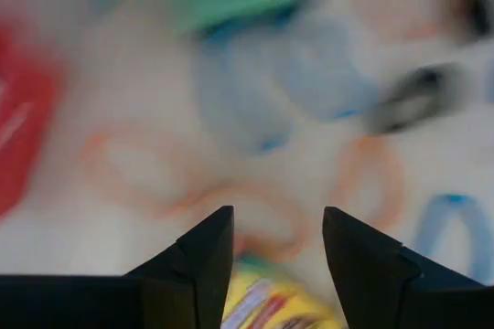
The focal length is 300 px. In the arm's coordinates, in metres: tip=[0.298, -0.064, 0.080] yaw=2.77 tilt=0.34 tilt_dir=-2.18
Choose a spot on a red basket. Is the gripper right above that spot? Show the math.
Red basket: pixel (19, 133)
Where the gripper would land: (254, 195)
Gap right in the image ≈ -0.136 m
Gap up in the image ≈ 0.038 m
Image right, in the arm's axes = (cos(yaw), sin(yaw)) = (cos(2.77), sin(2.77)) = (-0.932, 0.363)
Image up, in the arm's axes = (-sin(yaw), cos(yaw)) = (-0.363, -0.932)
Move = gap right × image right + gap up × image up = -0.136 × (-0.932, 0.363) + 0.038 × (-0.363, -0.932) = (0.113, -0.085) m
Goal = tip + move = (0.298, -0.064) + (0.113, -0.085) = (0.411, -0.149) m
Distance to move = √(0.113² + (-0.085)²) = 0.141 m
Lined up (within 0.02 m)? 0.141 ≥ 0.02, so no
